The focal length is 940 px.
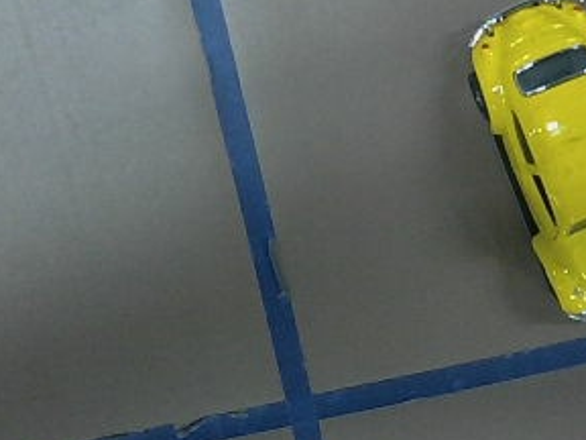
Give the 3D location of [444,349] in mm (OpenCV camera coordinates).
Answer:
(56, 48, 346)

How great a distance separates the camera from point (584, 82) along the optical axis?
292mm

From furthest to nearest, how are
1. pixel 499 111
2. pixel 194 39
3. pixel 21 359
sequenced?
pixel 21 359 → pixel 194 39 → pixel 499 111

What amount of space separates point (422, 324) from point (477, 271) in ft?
0.092

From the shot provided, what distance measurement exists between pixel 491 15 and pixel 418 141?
0.167ft

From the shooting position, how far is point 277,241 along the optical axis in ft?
1.123

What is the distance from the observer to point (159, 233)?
0.345 meters

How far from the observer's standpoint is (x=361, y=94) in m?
0.331

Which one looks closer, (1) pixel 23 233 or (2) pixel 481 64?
(2) pixel 481 64

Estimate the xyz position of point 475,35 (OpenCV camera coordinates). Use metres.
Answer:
(0.063, -0.064, 0.322)

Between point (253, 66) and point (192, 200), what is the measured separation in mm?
53

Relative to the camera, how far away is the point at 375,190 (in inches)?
13.25

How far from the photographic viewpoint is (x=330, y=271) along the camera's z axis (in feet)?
1.125

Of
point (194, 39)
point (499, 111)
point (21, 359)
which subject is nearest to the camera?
point (499, 111)

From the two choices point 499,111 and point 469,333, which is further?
point 469,333

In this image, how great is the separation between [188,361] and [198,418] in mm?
22

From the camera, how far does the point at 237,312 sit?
1.142ft

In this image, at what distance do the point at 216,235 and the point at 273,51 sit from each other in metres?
0.069

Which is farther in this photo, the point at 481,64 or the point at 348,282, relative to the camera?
the point at 348,282

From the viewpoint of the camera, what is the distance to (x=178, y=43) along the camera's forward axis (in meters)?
0.332

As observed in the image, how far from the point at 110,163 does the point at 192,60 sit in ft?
0.154

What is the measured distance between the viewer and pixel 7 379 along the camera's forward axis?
14.14 inches

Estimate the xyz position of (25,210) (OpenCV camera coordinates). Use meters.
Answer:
(-0.095, -0.004, 0.347)
